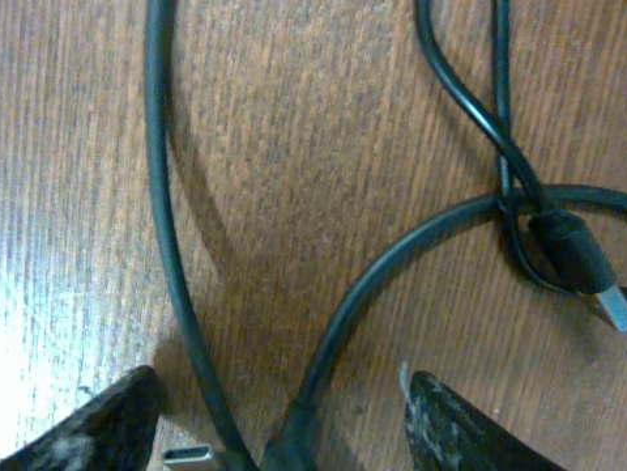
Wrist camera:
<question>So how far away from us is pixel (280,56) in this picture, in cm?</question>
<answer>9.1 cm</answer>
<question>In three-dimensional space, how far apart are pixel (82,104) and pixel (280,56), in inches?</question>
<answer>1.7 in</answer>
